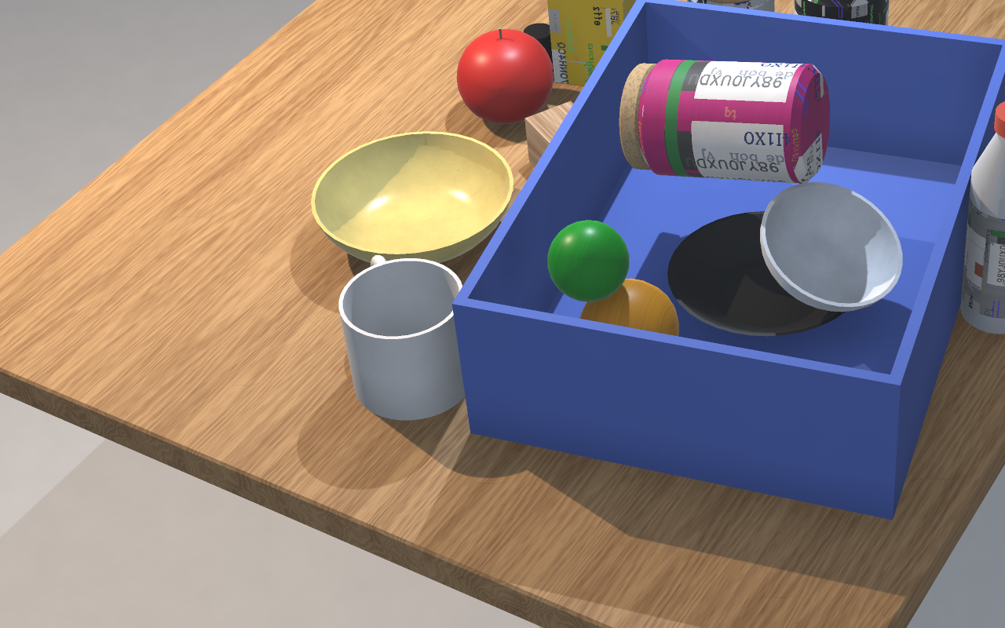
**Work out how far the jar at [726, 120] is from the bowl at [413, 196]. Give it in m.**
0.31 meters

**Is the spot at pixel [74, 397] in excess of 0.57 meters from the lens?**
Yes

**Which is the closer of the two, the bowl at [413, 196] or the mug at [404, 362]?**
The mug

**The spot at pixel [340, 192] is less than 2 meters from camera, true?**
Yes

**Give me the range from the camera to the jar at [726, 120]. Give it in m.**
1.37 meters

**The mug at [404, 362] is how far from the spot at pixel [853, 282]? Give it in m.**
0.33 meters

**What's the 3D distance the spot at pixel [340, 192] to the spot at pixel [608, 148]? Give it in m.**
0.22 meters

